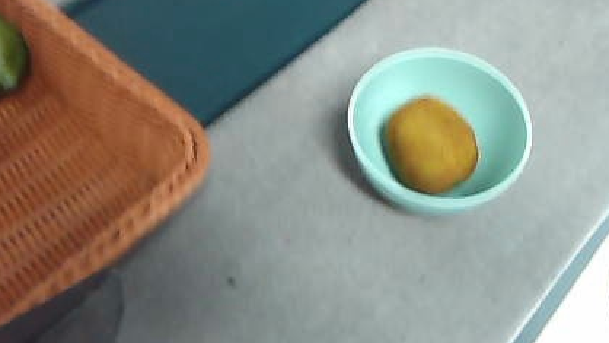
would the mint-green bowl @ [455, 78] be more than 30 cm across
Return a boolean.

false

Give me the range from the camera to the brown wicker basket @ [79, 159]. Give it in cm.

~45 cm

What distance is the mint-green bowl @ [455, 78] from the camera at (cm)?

~47 cm

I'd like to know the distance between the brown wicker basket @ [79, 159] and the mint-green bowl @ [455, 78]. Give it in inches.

~10 in

